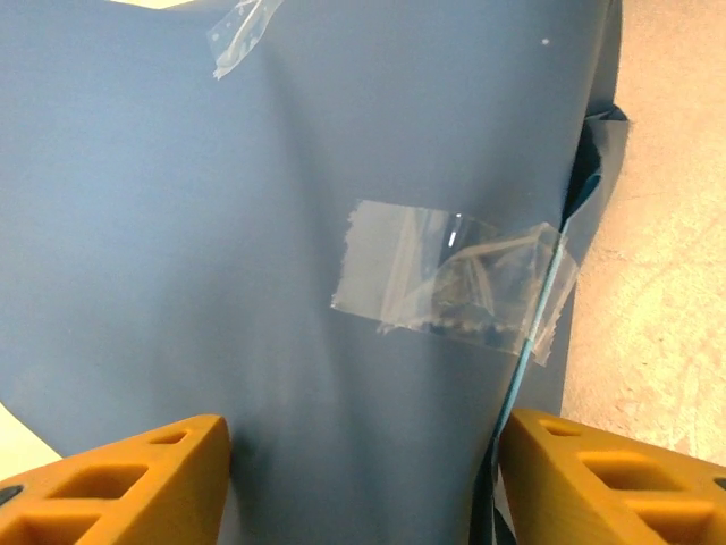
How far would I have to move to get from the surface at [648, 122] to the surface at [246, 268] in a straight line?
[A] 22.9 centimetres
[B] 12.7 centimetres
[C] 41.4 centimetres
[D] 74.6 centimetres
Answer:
[B]
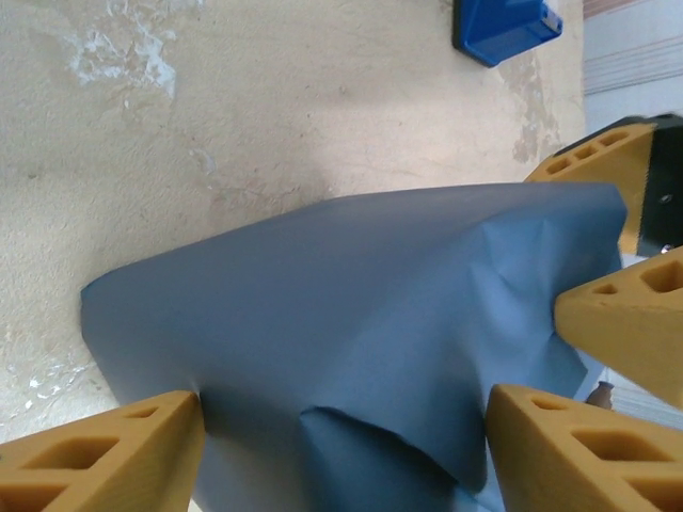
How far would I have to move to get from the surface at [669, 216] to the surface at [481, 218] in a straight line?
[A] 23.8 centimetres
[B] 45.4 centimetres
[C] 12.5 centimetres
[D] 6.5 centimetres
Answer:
[C]
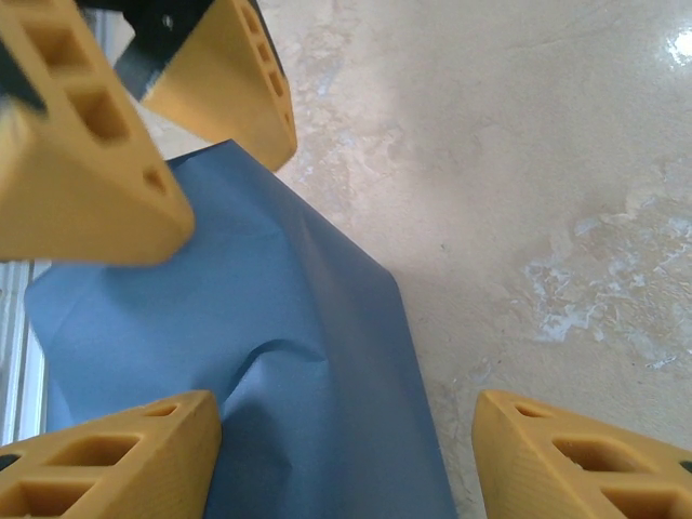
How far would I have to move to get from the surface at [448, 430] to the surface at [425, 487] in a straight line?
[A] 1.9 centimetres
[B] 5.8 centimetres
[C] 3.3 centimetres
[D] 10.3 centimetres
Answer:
[B]
